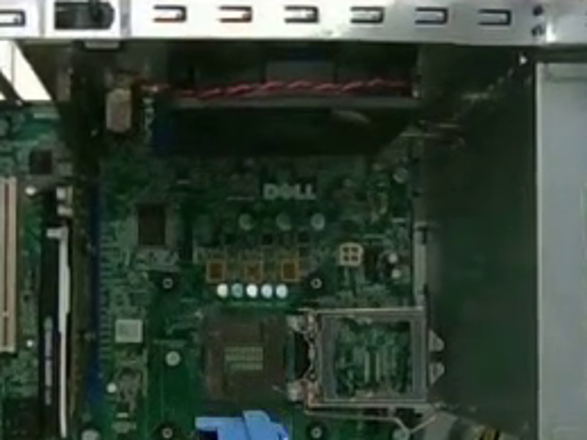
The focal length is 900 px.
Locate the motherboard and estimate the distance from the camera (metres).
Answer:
(173, 327), 0.446 metres

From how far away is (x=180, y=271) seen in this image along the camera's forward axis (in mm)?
449

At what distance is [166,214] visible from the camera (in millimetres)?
451

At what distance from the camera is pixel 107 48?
31.6 centimetres

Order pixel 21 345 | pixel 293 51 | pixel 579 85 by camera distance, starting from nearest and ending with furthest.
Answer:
pixel 293 51 < pixel 579 85 < pixel 21 345

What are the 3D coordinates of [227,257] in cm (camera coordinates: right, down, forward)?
(-3.4, 1.9, 45.2)

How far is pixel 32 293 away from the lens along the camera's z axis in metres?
0.437

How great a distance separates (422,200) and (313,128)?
0.384 feet

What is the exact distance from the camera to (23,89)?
16.85 inches

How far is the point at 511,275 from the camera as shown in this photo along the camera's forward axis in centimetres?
35.0

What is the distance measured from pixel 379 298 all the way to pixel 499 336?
0.104 m

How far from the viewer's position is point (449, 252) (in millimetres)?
432

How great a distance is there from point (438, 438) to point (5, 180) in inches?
10.02

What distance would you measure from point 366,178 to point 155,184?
107 millimetres

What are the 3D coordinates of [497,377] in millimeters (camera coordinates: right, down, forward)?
(80, 63, 360)

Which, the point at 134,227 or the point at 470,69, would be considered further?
the point at 134,227

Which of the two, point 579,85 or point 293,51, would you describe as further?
point 579,85

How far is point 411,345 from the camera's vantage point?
17.70 inches
